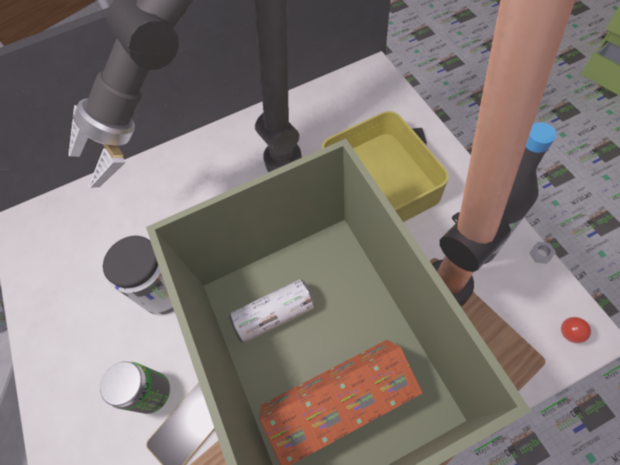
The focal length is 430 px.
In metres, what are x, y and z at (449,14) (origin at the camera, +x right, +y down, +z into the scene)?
(0.741, -1.155, 2.288)

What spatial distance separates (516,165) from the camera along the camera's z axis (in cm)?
41.5

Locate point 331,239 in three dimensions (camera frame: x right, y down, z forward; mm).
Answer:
(39, 12, 785)

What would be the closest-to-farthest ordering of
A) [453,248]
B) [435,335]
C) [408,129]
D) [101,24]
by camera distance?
1. [453,248]
2. [435,335]
3. [101,24]
4. [408,129]

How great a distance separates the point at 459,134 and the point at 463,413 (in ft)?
5.05

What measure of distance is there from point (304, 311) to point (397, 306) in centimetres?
15.6

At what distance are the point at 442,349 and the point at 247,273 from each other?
13.88 inches

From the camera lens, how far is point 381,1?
0.88 m

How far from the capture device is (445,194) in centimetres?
81.2

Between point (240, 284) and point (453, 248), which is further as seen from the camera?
point (240, 284)

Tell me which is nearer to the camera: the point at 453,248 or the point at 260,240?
the point at 453,248

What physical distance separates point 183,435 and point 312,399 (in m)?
0.22

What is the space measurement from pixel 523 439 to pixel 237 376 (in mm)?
1135

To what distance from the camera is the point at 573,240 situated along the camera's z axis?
1.66 metres

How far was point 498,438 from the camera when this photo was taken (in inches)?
54.19

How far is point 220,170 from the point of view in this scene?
880 millimetres

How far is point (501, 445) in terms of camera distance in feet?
4.49

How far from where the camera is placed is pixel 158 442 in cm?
64.9

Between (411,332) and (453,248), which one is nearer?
(453,248)

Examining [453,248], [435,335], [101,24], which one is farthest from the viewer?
[101,24]

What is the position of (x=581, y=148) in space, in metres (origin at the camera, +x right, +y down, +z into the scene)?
(1.159, -0.359, 1.843)

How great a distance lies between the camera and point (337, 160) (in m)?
0.63

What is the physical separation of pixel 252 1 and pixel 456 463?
1394 mm
